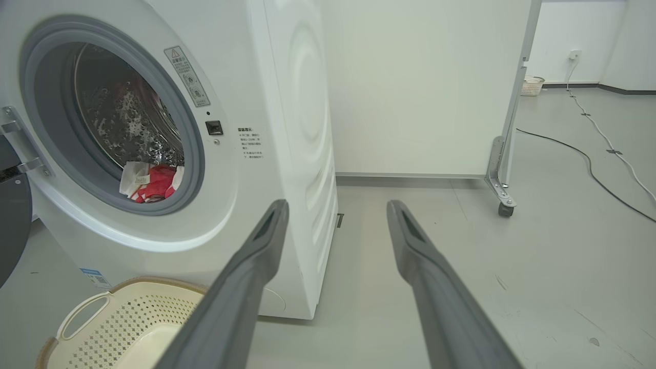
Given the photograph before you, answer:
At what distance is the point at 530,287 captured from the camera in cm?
60.7

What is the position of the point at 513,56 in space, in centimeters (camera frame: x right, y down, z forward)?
(54.9, -37.4, 71.6)

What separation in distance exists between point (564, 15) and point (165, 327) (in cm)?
338.9

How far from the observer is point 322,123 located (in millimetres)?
604

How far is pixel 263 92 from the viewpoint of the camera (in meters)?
0.31

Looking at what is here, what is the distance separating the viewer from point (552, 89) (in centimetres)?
222.2

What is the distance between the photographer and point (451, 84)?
790 millimetres

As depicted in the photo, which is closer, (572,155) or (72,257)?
(72,257)

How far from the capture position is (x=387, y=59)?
2.570 ft

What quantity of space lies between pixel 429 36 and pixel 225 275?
0.87 metres

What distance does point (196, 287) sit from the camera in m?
0.50

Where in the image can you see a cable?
[589, 158]

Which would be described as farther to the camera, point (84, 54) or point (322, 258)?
point (322, 258)

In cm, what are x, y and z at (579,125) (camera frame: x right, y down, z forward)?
(155.9, -35.9, 148.3)

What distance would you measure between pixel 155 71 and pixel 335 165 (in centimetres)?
74.7

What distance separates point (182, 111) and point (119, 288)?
43.6 cm

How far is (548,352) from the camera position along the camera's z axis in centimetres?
47.6

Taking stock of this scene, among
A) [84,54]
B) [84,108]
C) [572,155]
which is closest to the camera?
[84,54]
